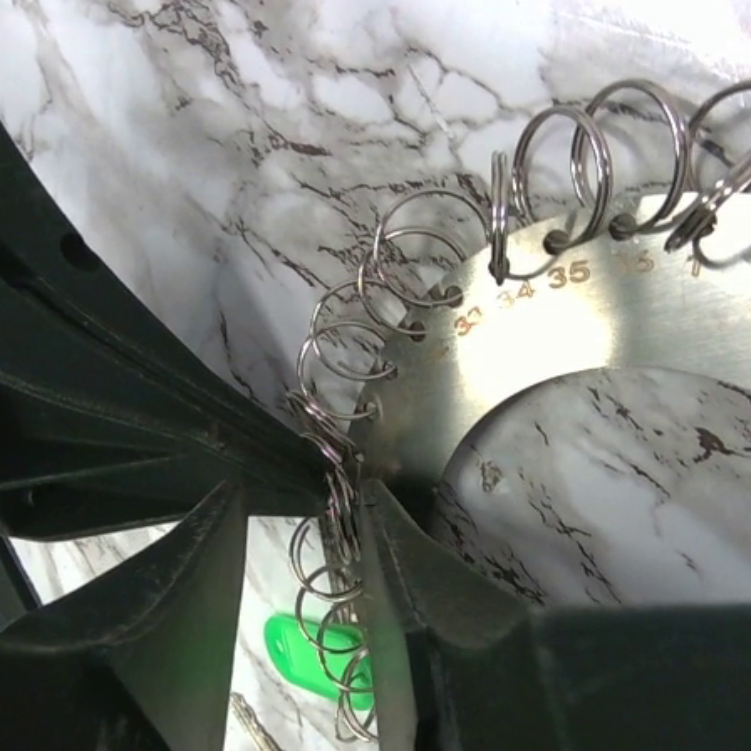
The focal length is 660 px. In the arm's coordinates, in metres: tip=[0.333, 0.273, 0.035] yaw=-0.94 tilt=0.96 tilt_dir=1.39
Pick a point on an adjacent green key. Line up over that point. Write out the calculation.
Adjacent green key: at (292, 652)
Where the gripper would land: (361, 471)
Gap right in the picture ≈ -0.028 m
Gap up in the picture ≈ -0.065 m
Picture right, in the arm's axes = (cos(yaw), sin(yaw)) = (cos(-0.94), sin(-0.94)) = (0.590, -0.808)
Picture up, in the arm's axes = (-sin(yaw), cos(yaw)) = (0.808, 0.590)
Move = gap right × picture right + gap up × picture up = -0.028 × (0.590, -0.808) + (-0.065) × (0.808, 0.590) = (-0.069, -0.016) m
New position = tip + move = (0.333, 0.273) + (-0.069, -0.016) = (0.264, 0.257) m
Distance to move = √((-0.069)² + (-0.016)²) = 0.071 m
Lined up before moving (within 0.02 m)? 0.071 ≥ 0.02, so no
